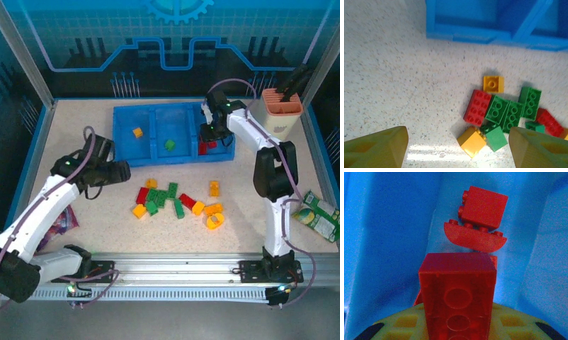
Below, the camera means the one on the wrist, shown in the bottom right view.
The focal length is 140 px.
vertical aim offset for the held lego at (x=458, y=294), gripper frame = Up by 3.2cm.
